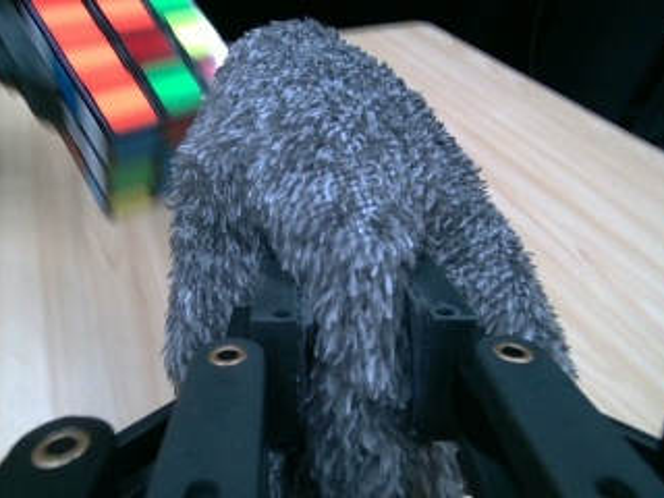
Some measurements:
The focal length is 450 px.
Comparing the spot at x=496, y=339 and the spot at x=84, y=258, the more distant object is the spot at x=84, y=258.
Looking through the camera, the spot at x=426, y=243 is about 9.9 centimeters away.
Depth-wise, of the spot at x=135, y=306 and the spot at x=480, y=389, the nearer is the spot at x=480, y=389.
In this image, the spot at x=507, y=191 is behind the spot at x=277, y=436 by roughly 29.1 centimeters.
